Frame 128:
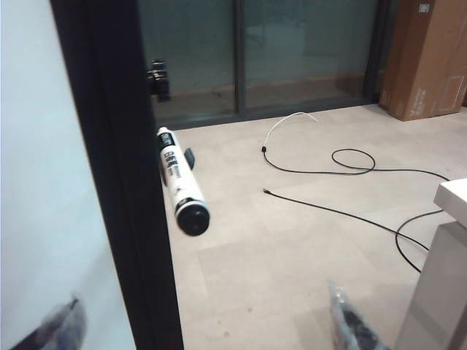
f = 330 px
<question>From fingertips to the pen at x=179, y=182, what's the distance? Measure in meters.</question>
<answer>0.079</answer>
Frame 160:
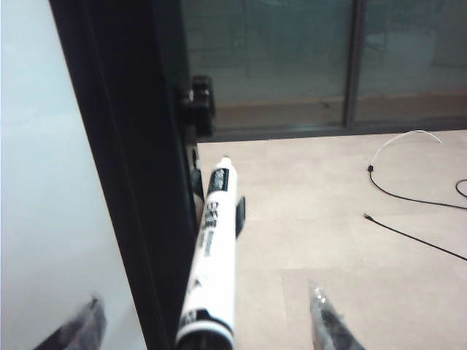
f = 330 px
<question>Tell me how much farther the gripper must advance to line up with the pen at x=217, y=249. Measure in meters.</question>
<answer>0.023</answer>
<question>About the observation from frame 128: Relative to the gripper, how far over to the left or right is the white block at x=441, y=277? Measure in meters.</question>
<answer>right by 0.223</answer>
